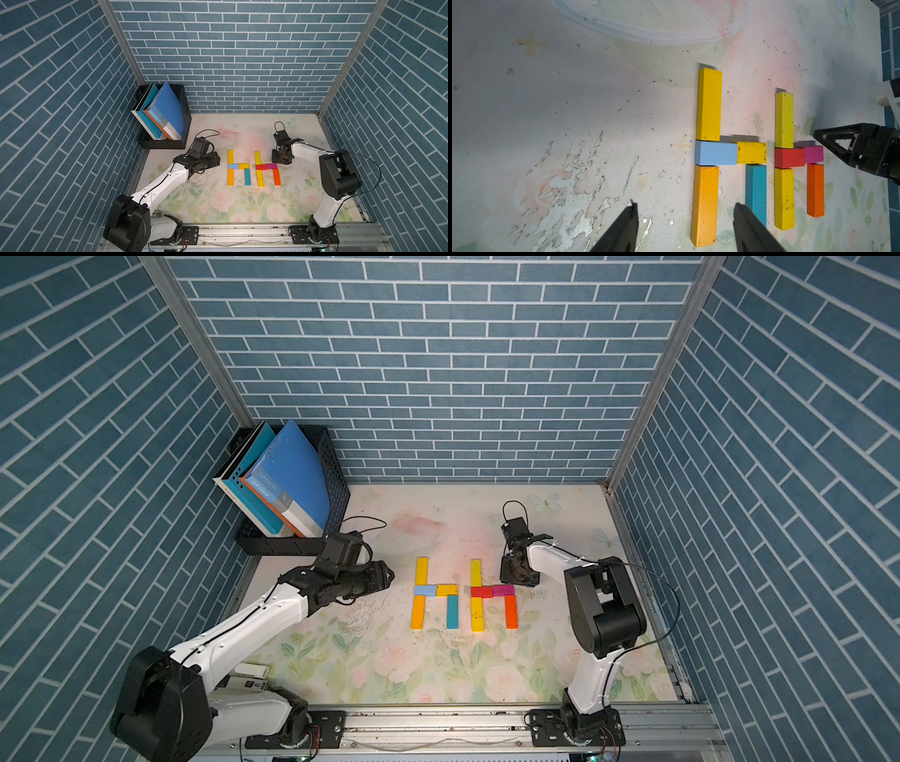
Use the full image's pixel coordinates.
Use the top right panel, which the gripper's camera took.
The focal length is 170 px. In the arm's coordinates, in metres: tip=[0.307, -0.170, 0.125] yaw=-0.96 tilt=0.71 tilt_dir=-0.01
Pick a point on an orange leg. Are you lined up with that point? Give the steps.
Orange leg: at (815, 189)
Going straight down, the gripper lands at: (643, 166)
Gap right in the picture ≈ 0.310 m
Gap up in the picture ≈ -0.068 m
Picture right, in the arm's axes = (cos(yaw), sin(yaw)) = (cos(-0.96), sin(-0.96)) = (0.574, -0.819)
Picture up, in the arm's axes = (-sin(yaw), cos(yaw)) = (0.819, 0.574)
Move = gap right × picture right + gap up × picture up = 0.310 × (0.574, -0.819) + (-0.068) × (0.819, 0.574) = (0.122, -0.293) m
Goal = tip + move = (0.307, -0.170) + (0.122, -0.293) = (0.429, -0.463) m
Length of the move = √(0.122² + (-0.293)²) = 0.317 m
Lined up (within 0.02 m)? 0.317 ≥ 0.02, so no
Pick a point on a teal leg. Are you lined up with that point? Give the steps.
Teal leg: at (756, 190)
Going straight down, the gripper lands at: (643, 166)
Gap right in the picture ≈ 0.161 m
Gap up in the picture ≈ -0.047 m
Picture right, in the arm's axes = (cos(yaw), sin(yaw)) = (cos(-0.96), sin(-0.96)) = (0.574, -0.819)
Picture up, in the arm's axes = (-sin(yaw), cos(yaw)) = (0.819, 0.574)
Move = gap right × picture right + gap up × picture up = 0.161 × (0.574, -0.819) + (-0.047) × (0.819, 0.574) = (0.054, -0.159) m
Goal = tip + move = (0.307, -0.170) + (0.054, -0.159) = (0.361, -0.329) m
Length of the move = √(0.054² + (-0.159)²) = 0.168 m
Lined up (within 0.02 m)? 0.168 ≥ 0.02, so no
